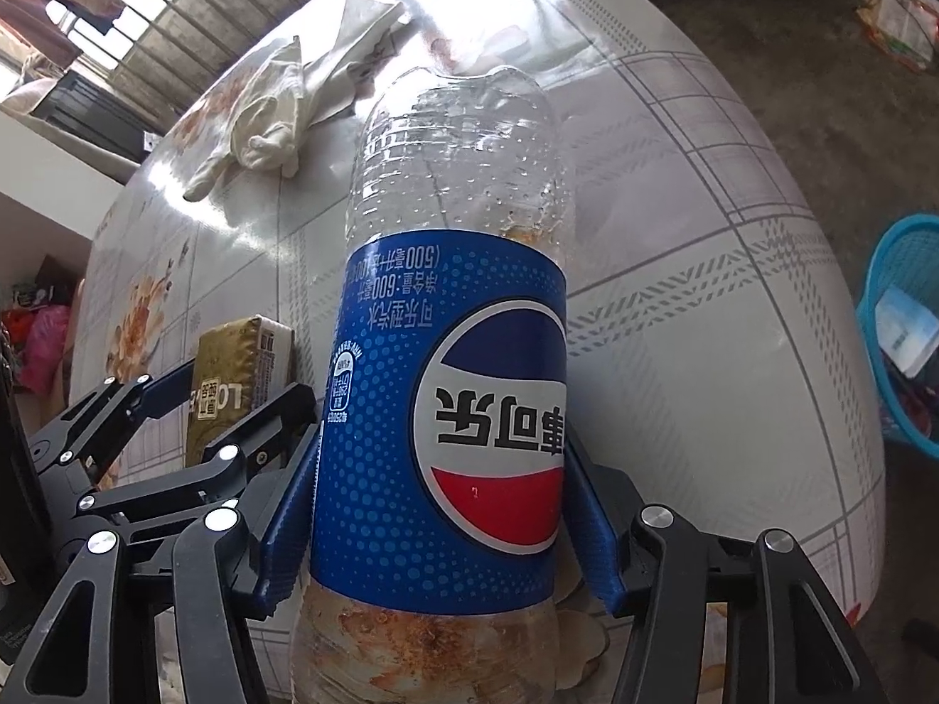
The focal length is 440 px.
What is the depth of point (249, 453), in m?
0.144
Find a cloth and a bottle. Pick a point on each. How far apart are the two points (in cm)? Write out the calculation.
Cloth: pixel (287, 97), depth ≈ 24.1 cm
Bottle: pixel (425, 633), depth ≈ 7.1 cm
Offset across the image ≈ 23.1 cm
Depth offset = 24.1 − 7.1 = 17.0 cm
Total distance = √(offset across the image² + depth offset²) = √(23.1² + 17.0²) = 28.7 cm
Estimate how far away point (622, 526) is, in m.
0.074
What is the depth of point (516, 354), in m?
0.090
